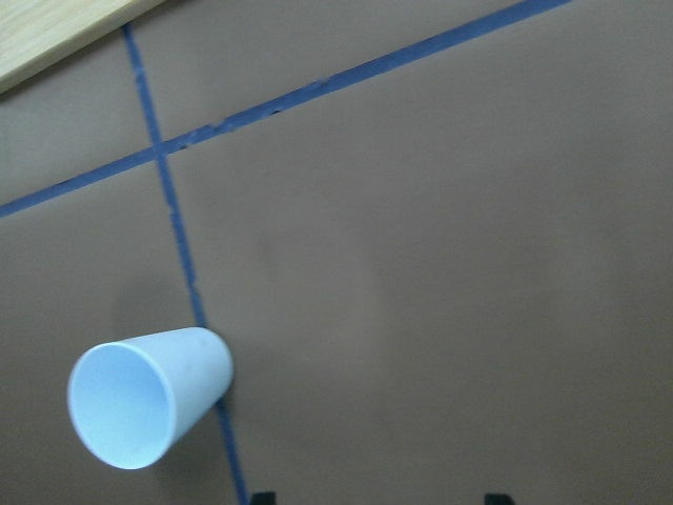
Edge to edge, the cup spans 7.2 cm.
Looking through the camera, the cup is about 34.2 cm away.
